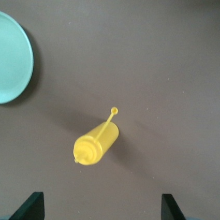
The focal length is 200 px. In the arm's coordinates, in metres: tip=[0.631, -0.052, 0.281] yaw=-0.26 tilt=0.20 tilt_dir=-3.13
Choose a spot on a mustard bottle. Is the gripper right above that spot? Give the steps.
Mustard bottle: at (95, 144)
Spot straight below the gripper: (135, 131)
Gap right in the picture ≈ -0.048 m
Gap up in the picture ≈ 0.007 m (measured in the arm's xy plane; from this camera angle, the point appears below the landing spot)
Picture right, in the arm's axes = (cos(yaw), sin(yaw)) = (cos(-0.26), sin(-0.26)) = (0.966, -0.257)
Picture up, in the arm's axes = (-sin(yaw), cos(yaw)) = (0.257, 0.966)
Move = gap right * picture right + gap up * picture up = -0.048 * (0.966, -0.257) + 0.007 * (0.257, 0.966) = (-0.045, 0.019) m
Goal = tip + move = (0.631, -0.052) + (-0.045, 0.019) = (0.586, -0.033) m
Length of the move = sqrt((-0.045)^2 + 0.019^2) = 0.049 m
Lined up (within 0.02 m)? 0.049 >= 0.02, so no
